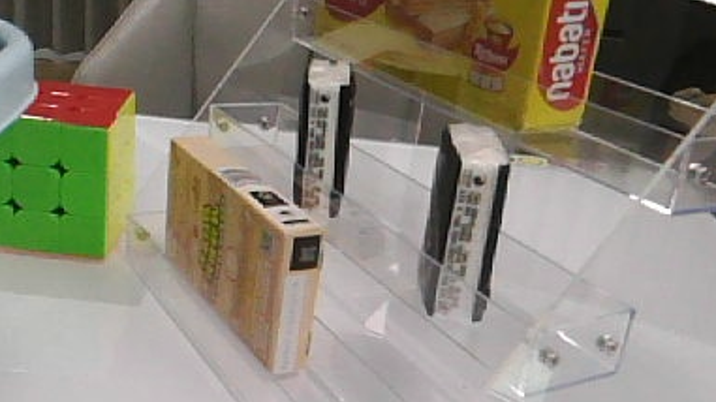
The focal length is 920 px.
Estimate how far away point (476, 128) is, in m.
0.409
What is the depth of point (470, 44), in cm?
45.0
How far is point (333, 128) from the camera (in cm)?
48.4
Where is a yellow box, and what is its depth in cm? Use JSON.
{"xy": [472, 2], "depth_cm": 44.4}
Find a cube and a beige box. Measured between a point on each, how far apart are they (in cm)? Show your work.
Cube: at (53, 168), depth ≈ 57.2 cm
Beige box: at (247, 248), depth ≈ 49.0 cm
Offset in the image plane ≈ 13.2 cm
Depth offset = 57.2 − 49.0 = 8.2 cm
Straight-line distance = √(offset in the image plane² + depth offset²) = √(13.2² + 8.2²) = 15.5 cm
